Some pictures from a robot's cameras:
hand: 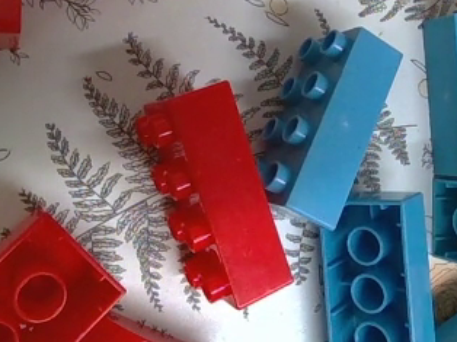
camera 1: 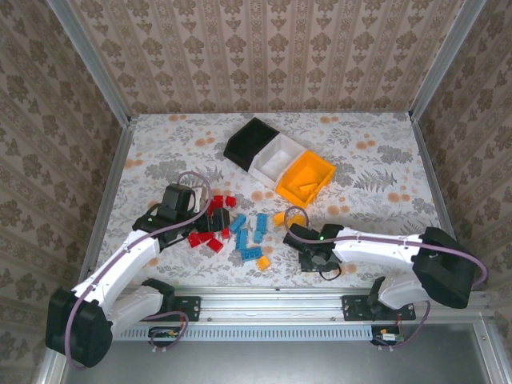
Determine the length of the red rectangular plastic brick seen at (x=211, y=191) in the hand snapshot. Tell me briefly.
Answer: around 6.3 cm
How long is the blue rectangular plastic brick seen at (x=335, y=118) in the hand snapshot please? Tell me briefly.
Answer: Roughly 6.3 cm.
